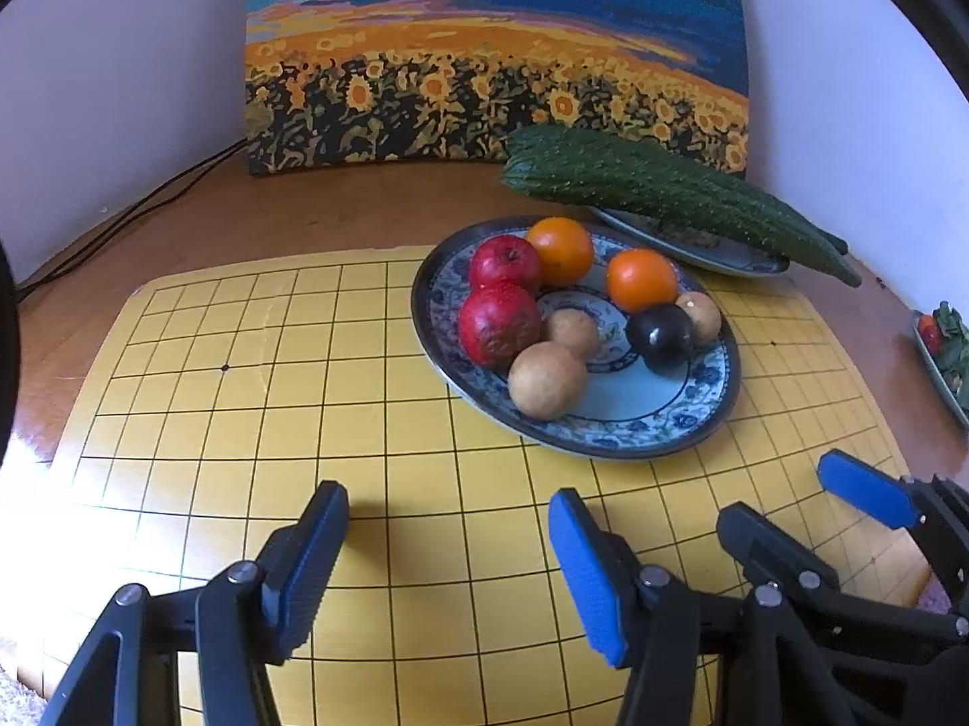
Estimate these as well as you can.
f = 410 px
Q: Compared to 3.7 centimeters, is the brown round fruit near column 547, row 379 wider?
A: Nope
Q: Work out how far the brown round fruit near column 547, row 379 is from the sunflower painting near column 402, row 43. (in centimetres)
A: 31.7 centimeters
